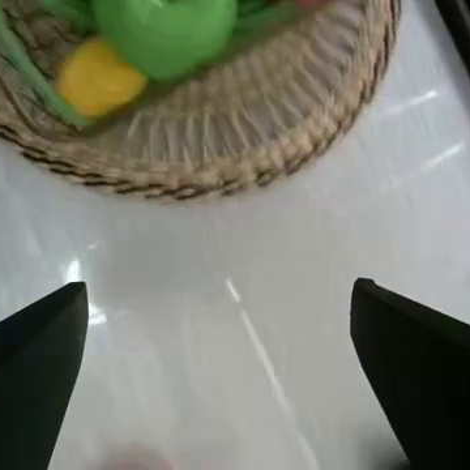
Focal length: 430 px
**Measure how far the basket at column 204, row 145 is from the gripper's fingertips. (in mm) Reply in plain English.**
approx 226 millimeters

